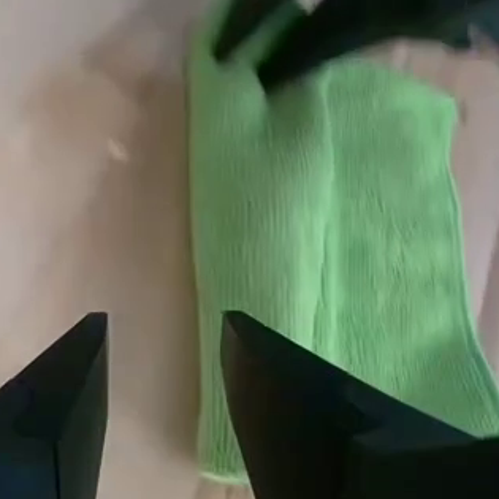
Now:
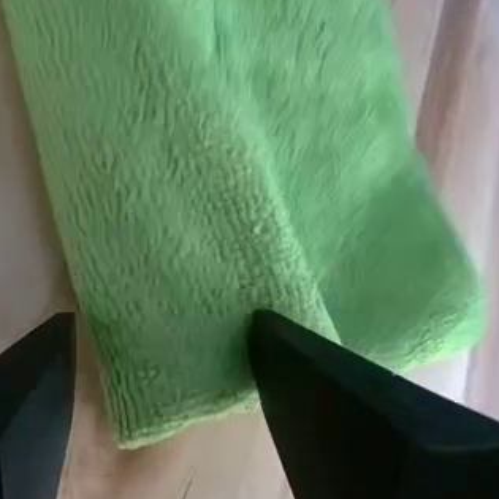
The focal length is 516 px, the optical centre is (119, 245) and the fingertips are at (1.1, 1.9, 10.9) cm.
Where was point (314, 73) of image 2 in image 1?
[399, 254]
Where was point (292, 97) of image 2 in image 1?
[380, 269]
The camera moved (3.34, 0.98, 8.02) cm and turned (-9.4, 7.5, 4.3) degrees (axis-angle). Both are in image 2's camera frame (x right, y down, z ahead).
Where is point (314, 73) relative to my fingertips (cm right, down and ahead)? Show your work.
In image 1: (399, 254)
Lens distortion: small
With the camera's turn undone = (399, 254) rotated by (9.4, -7.5, -4.3) degrees = (317, 153)
Disparity in y = 153 - 73 = 80 px
Pixels from centre = 153 - 245 = -92 px
Depth = (focal length × move down - pixels from centre × move ahead) / disparity = (516 × 0.98 - (-92) × 8.02) / 80 = (505.68 - (-737.84)) / 80 = 1243.52 / 80 = 15.5 cm
Right of the camera = (x - centre x) × depth / focal length = (314 - 119) × 15.5 / 516 = 5.9 cm
Down from the camera = (y - centre y) × depth / focal length = (73 - 245) × 15.5 / 516 = -5.2 cm
Offset = (right, down, depth) - fingertips = (5.9, -5.2, 15.5) - (1.1, 1.9, 10.9) = (4.8, -7.1, 4.6) cm
Between the fingers? no
